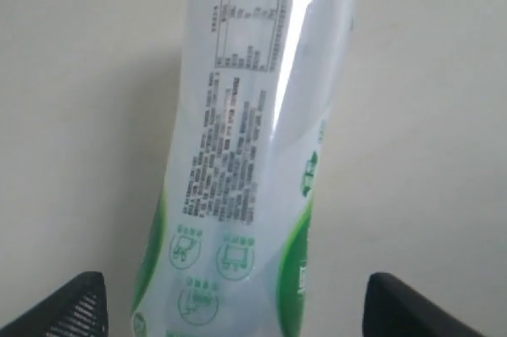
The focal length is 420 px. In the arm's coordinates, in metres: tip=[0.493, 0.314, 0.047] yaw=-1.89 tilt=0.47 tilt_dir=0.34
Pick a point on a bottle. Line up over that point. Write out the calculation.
Bottle: at (236, 212)
Spot straight below the gripper: (246, 297)
Error right in the picture ≈ -0.004 m
Error up in the picture ≈ 0.026 m
Picture right, in the arm's axes = (cos(yaw), sin(yaw)) = (cos(-1.89), sin(-1.89)) = (-0.314, -0.949)
Picture up, in the arm's axes = (-sin(yaw), cos(yaw)) = (0.949, -0.314)
Move = error right × picture right + error up × picture up = -0.004 × (-0.314, -0.949) + 0.026 × (0.949, -0.314) = (0.026, -0.004) m
Goal = tip + move = (0.493, 0.314) + (0.026, -0.004) = (0.519, 0.310) m
Distance to move = √(0.026² + (-0.004)²) = 0.026 m
Lined up already (within 0.02 m)? 0.026 ≥ 0.02, so no
